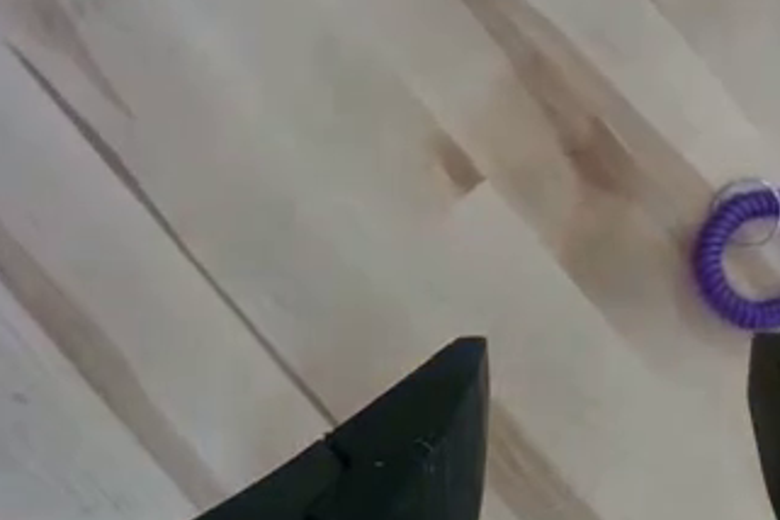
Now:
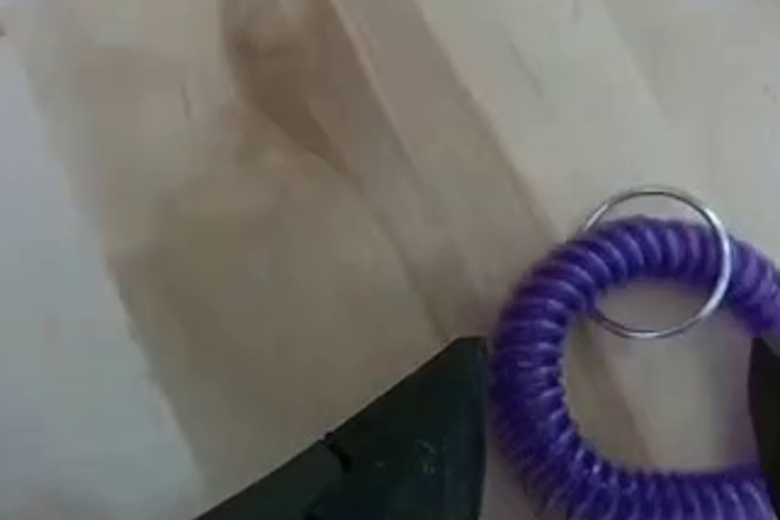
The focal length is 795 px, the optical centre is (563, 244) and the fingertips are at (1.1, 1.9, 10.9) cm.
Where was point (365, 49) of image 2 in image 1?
[621, 137]
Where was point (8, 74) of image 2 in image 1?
[493, 195]
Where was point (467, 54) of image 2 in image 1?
[663, 125]
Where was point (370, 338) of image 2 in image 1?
[666, 268]
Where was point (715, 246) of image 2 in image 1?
[773, 199]
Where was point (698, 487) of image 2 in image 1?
out of view
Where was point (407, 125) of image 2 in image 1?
[648, 167]
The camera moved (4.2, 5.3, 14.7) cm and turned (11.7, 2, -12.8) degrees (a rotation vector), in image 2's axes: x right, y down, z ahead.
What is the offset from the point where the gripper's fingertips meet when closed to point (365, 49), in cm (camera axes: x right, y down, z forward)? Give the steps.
Match in image 1: (621, 137)
Lens distortion: small
Without the rotation = (621, 137) rotated by (-11.7, -2, 12.8) degrees = (597, 311)
Parallax in y = 311 − 49 = 262 px
Pixels from centre = 311 − 244 = 67 px
Depth = (focal length × move down − pixels from centre × move ahead) / parallax = (795 × 5.3 − 67 × 14.7) / 262 = (4213.5 − 984.9) / 262 = 3228.6 / 262 = 12.3 cm
Right of the camera = (x − centre x) × depth / focal length = (365 − 563) × 12.3 / 795 = -3.1 cm
Down from the camera = (y − centre y) × depth / focal length = (49 − 244) × 12.3 / 795 = -3.0 cm
Offset = (right, down, depth) − fingertips = (-3.1, -3.0, 12.3) − (1.1, 1.9, 10.9) = (-4.2, -4.9, 1.4) cm
Between the fingers? no
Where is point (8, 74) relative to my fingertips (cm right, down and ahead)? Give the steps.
Match in image 1: (493, 195)
Lens distortion: small
Without the rotation = (493, 195) rotated by (-11.7, -2, 12.8) degrees = (459, 339)
Parallax in x = 459 − 8 = 451 px
Pixels from centre = 459 − 563 = -104 px
Depth = (focal length × move right − pixels from centre × move ahead) / parallax = (795 × 4.2 − (-104) × 14.7) / 451 = (3339 − (-1528.8)) / 451 = 4867.8 / 451 = 10.8 cm
Right of the camera = (x − centre x) × depth / focal length = (8 − 563) × 10.8 / 795 = -7.5 cm
Down from the camera = (y − centre y) × depth / focal length = (74 − 244) × 10.8 / 795 = -2.3 cm
Offset = (right, down, depth) − fingertips = (-7.5, -2.3, 10.8) − (1.1, 1.9, 10.9) = (-8.6, -4.2, -0.1) cm
Between the fingers? no
